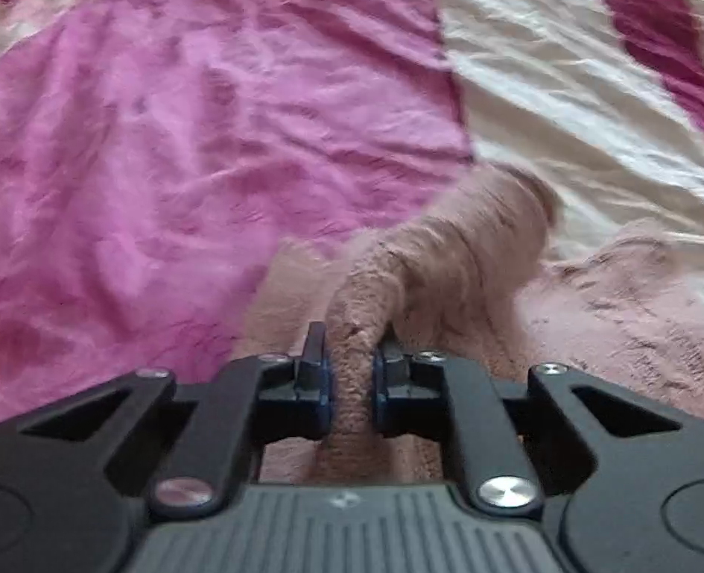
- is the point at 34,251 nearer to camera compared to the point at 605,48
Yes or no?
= Yes.
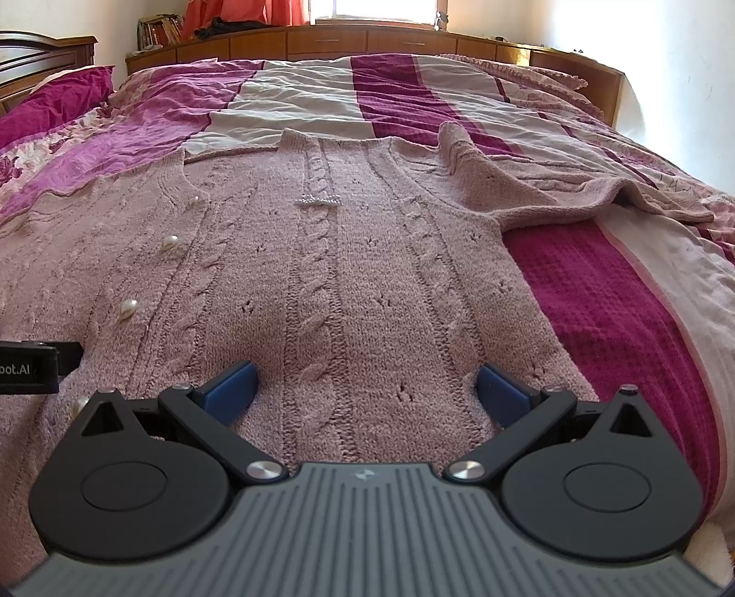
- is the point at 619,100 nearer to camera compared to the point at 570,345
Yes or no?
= No.
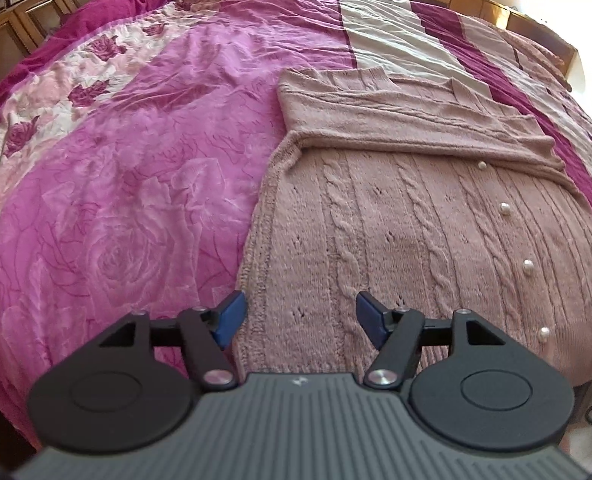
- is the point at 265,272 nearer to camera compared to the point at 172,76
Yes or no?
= Yes.
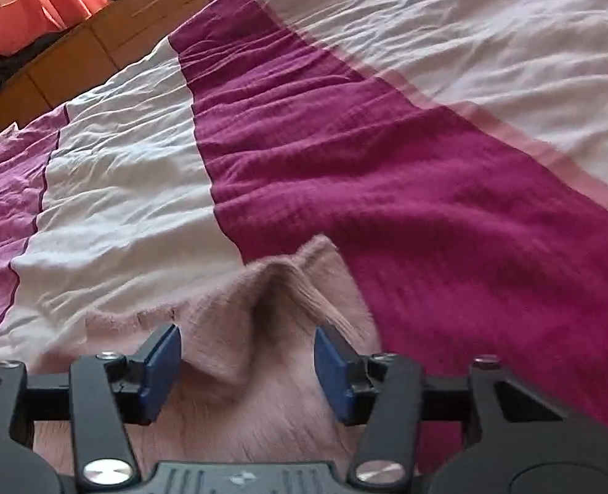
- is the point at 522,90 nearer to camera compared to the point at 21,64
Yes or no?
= Yes.
